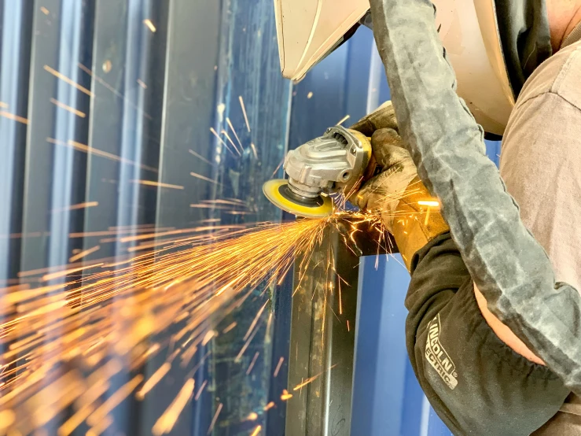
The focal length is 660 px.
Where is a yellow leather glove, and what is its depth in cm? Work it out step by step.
Location: (398, 188)
Edge pixels: (373, 112), (409, 270)
Size in the image = √((409 − 373)² + (270 − 112)²) = 162 px
Real size ≈ 25.8 cm
Depth = focal length × real size / size in the image = 660 × 25.8 / 162 = 105.1 cm
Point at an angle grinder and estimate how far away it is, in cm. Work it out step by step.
Location: (322, 172)
Edge pixels: (275, 205), (369, 140)
Size in the image = √((369 − 275)² + (205 − 140)²) = 114 px
Real size ≈ 19.1 cm
Depth = focal length × real size / size in the image = 660 × 19.1 / 114 = 110.6 cm
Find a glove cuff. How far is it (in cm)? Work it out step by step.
Location: (416, 221)
Edge pixels: (408, 270), (421, 180)
Size in the image = √((421 − 408)² + (270 − 180)²) = 91 px
Real size ≈ 13.9 cm
Depth = focal length × real size / size in the image = 660 × 13.9 / 91 = 100.8 cm
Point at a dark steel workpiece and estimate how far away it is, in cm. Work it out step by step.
Location: (325, 335)
Edge pixels: (312, 434), (345, 220)
Size in the image = √((345 − 312)² + (434 − 220)²) = 217 px
Real size ≈ 36.1 cm
Depth = focal length × real size / size in the image = 660 × 36.1 / 217 = 109.8 cm
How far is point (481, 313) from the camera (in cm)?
78.2
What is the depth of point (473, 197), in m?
0.679
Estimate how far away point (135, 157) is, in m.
1.424
